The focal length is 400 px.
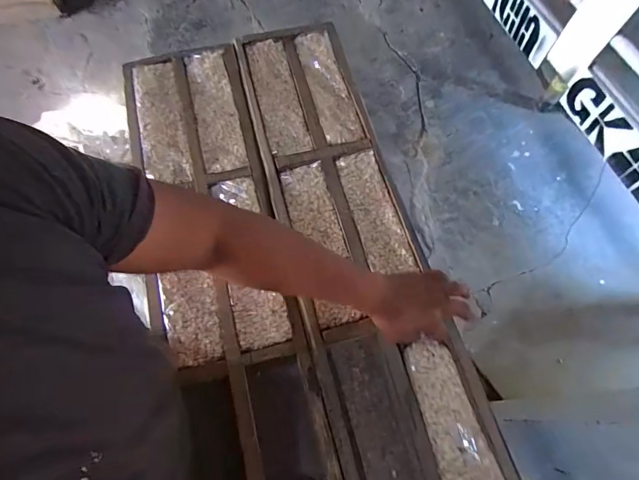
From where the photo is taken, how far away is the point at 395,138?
1.969m

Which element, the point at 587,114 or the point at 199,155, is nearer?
the point at 199,155

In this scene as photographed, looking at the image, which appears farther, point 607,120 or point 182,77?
point 607,120

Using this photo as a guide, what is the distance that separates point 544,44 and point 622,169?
644 mm

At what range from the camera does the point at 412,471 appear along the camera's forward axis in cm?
55.2

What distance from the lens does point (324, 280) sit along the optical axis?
47.3cm

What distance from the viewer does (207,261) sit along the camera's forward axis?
43.1 cm

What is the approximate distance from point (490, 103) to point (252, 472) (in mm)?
1984

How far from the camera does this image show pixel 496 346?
1485 mm

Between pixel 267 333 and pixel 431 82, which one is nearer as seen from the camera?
pixel 267 333

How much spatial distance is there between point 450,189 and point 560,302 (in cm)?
64.6

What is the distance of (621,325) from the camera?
1.484m

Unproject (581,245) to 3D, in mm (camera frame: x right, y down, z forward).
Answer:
(1120, 23, 1686)

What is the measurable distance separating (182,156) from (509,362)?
1.343 metres

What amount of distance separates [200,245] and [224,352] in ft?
0.802

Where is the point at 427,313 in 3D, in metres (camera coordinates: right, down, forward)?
(0.151, 0.102, 0.553)

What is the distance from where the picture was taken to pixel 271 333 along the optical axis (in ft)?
1.980

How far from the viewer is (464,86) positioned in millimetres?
1982

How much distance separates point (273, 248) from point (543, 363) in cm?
136.2

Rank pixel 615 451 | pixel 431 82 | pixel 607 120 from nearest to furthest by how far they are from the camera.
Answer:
pixel 615 451, pixel 607 120, pixel 431 82

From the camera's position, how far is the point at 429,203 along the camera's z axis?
70.29 inches

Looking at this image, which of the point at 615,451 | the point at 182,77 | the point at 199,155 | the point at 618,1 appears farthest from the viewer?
the point at 618,1

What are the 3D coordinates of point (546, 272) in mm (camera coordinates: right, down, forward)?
(917, 132, 1600)
